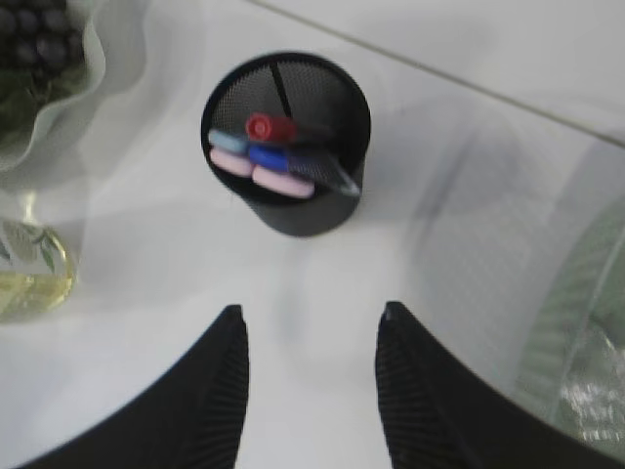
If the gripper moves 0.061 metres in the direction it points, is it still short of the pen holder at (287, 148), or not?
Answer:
Yep
